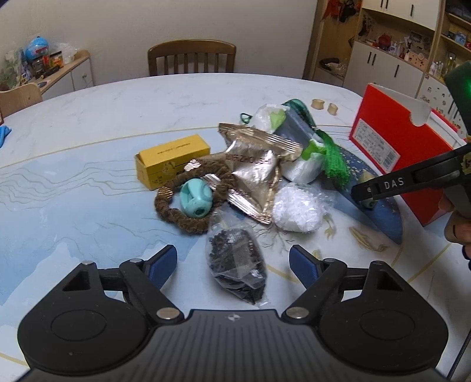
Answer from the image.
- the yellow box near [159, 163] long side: 0.08 m.
